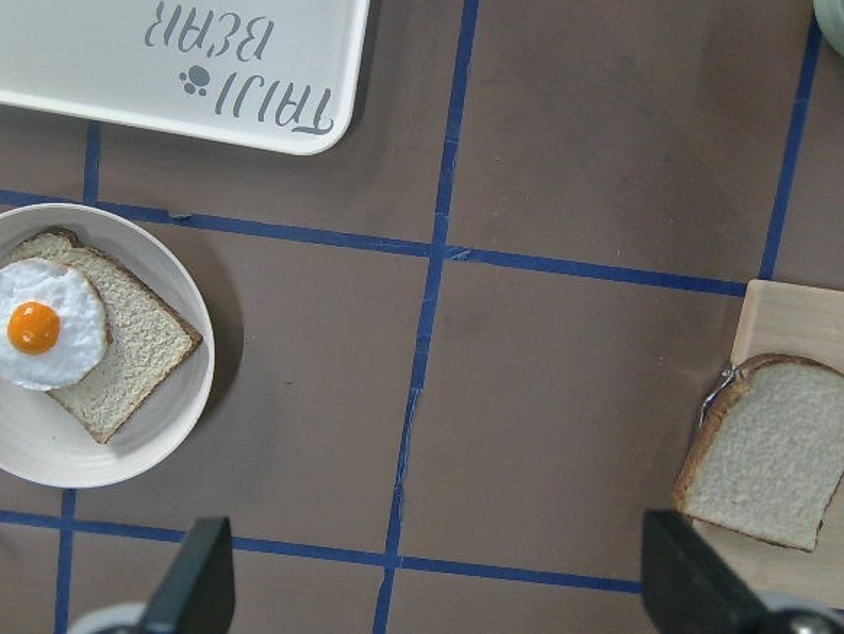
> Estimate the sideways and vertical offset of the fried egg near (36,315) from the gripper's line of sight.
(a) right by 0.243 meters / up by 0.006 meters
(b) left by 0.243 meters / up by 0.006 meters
b
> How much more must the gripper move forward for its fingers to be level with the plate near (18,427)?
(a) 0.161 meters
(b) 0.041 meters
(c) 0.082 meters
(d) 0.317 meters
d
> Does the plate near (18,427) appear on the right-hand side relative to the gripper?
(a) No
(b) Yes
a
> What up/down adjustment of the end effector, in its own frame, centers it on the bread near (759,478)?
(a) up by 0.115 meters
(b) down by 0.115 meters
b
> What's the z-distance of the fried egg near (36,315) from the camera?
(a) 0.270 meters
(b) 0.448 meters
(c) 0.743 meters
b
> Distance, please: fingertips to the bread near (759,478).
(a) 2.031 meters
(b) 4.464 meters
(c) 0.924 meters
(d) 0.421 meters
d
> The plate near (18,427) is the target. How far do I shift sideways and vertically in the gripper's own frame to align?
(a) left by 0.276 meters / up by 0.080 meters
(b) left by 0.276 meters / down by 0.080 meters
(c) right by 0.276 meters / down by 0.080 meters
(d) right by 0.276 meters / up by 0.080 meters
b
